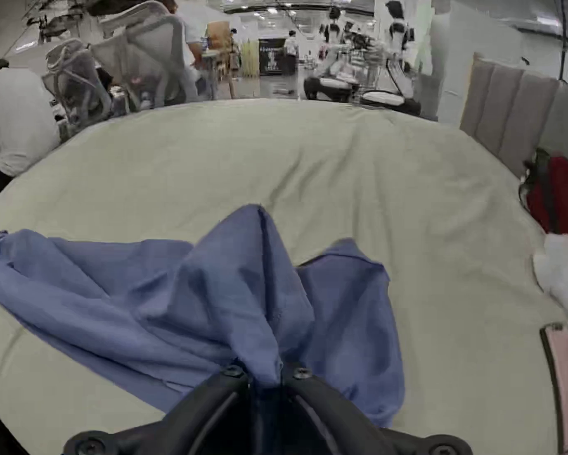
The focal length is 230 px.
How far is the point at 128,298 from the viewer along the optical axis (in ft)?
0.533

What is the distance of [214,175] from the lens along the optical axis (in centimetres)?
35.8

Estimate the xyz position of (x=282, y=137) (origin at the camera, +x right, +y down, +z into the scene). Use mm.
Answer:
(-1, -194, 489)

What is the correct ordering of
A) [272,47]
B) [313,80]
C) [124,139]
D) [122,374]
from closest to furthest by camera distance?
[122,374]
[124,139]
[313,80]
[272,47]

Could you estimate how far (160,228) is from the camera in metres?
0.262

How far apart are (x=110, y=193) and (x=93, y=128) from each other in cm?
104.8

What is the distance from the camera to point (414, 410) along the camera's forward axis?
0.116 meters

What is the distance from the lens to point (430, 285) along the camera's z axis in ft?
0.658

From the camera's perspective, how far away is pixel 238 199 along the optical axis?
0.994 ft

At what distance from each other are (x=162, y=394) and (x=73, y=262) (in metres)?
0.169

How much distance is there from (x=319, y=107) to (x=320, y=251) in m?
0.701

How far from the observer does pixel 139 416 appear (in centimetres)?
10.9

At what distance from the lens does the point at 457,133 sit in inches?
27.90

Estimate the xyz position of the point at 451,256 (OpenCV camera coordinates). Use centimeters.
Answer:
(19.6, 2.8, 23.0)

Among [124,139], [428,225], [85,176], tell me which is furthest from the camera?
[124,139]

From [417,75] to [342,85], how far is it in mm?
1077

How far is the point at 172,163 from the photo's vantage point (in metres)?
0.406

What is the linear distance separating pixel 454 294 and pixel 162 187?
41.4 cm

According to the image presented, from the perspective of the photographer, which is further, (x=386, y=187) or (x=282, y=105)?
(x=282, y=105)

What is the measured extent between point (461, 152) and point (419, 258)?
52.9 cm

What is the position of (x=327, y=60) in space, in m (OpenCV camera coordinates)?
(0.656, -2.457, 2.877)

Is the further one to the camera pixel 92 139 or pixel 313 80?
pixel 313 80

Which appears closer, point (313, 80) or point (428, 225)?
point (428, 225)
